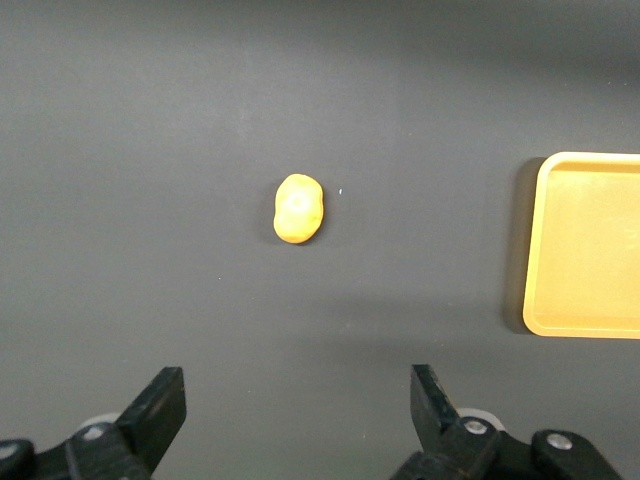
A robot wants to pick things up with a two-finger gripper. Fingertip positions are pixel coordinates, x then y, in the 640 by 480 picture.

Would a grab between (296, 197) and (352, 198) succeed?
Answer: No

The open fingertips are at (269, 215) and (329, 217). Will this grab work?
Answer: Yes

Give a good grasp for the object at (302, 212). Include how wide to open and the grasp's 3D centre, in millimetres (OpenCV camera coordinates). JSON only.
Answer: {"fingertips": [[268, 208], [330, 209]], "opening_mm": 85, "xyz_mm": [-33, -49, 537]}

